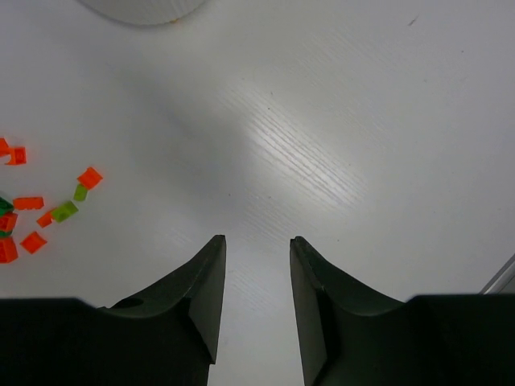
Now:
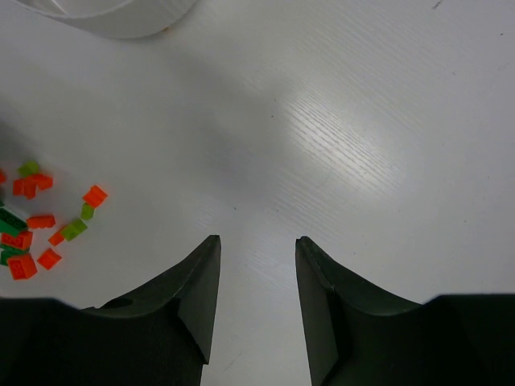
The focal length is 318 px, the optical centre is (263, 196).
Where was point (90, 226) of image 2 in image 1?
[81, 209]
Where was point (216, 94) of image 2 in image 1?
[218, 85]
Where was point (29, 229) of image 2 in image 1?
[14, 211]
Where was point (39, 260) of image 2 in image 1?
[22, 244]
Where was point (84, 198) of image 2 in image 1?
[78, 179]
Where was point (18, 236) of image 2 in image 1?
[2, 217]
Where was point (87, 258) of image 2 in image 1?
[75, 242]
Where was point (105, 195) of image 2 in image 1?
[100, 178]
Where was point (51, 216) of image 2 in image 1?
[40, 198]
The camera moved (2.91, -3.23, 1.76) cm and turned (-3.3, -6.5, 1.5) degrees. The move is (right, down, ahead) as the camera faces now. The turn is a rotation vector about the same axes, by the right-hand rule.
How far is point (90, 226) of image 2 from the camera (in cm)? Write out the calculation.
Match in image 1: (81, 209)
Lens distortion: small
Corrected for the turn = (81, 209) rotated by (3.3, 6.5, -1.5) degrees = (126, 194)
Shift in x = 126 − 90 = 36 px
Pixels from centre = 126 − 263 = -137 px
Depth = (focal length × move right − pixels from centre × move ahead) / shift = (318 × 2.91 − (-137) × 1.76) / 36 = (925.38 − (-241.12)) / 36 = 1166.5 / 36 = 32.4 cm
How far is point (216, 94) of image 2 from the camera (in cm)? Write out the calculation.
Match in image 1: (218, 85)
Lens distortion: small
Corrected for the turn = (218, 85) rotated by (3.3, 6.5, -1.5) degrees = (251, 66)
Shift in x = 251 − 216 = 35 px
Pixels from centre = 251 − 263 = -12 px
Depth = (focal length × move right − pixels from centre × move ahead) / shift = (318 × 2.91 − (-12) × 1.76) / 35 = (925.38 − (-21.12)) / 35 = 946.5 / 35 = 27.0 cm
